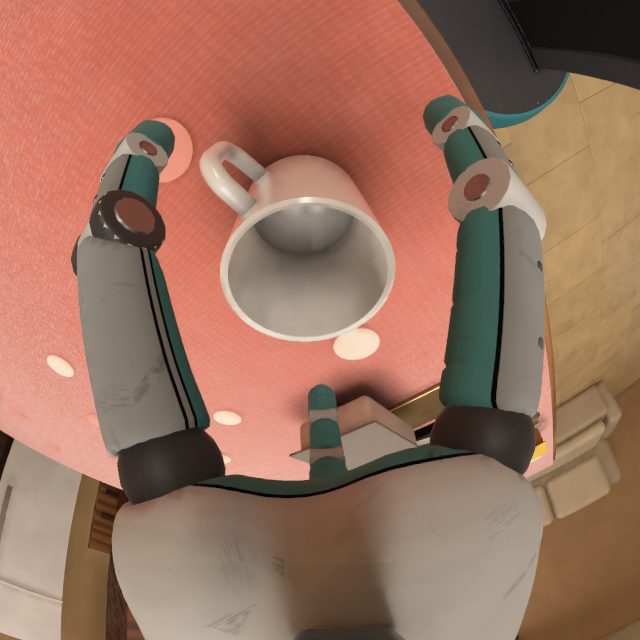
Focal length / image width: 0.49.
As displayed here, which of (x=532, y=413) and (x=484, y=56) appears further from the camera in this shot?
(x=484, y=56)

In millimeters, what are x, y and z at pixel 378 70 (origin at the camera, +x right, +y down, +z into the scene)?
(38, -164, 157)

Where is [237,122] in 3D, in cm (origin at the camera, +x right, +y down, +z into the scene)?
(-5.6, -13.3, 17.6)

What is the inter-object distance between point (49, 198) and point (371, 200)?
10.91 inches

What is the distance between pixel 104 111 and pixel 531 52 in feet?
2.920

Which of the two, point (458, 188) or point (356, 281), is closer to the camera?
point (458, 188)

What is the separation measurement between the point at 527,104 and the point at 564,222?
791mm

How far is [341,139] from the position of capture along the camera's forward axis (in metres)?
0.191

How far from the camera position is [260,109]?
0.172 metres

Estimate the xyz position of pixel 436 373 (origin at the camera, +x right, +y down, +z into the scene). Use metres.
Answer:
(0.154, 0.071, 0.390)

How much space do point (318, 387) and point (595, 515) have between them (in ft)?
14.787

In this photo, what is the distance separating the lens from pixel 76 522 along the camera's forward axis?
5.253 ft

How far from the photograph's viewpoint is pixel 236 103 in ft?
0.547

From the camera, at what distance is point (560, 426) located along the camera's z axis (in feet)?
7.566

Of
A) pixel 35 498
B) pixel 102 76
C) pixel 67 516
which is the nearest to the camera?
pixel 102 76

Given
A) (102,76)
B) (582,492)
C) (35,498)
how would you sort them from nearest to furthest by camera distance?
(102,76) < (35,498) < (582,492)

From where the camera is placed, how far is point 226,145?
0.150 meters

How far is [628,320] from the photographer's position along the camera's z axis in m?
1.644

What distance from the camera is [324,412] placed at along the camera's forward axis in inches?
7.11

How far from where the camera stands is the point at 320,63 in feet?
0.501

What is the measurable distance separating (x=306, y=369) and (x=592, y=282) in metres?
1.915

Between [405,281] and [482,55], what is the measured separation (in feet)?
2.255
